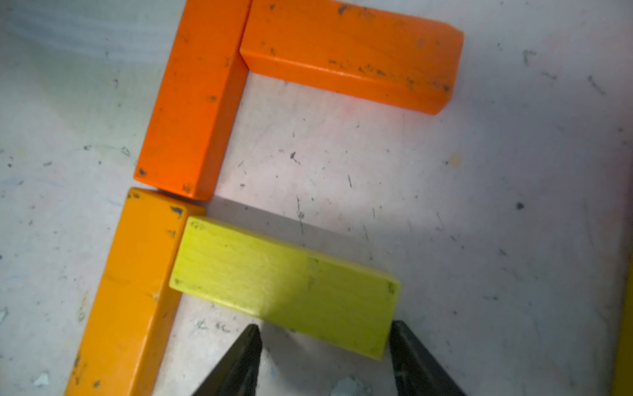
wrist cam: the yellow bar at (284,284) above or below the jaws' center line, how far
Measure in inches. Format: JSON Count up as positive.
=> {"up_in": 0.9}
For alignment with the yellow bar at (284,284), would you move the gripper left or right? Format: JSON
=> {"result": "left"}
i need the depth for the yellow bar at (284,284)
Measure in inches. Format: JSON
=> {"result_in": 3.5}
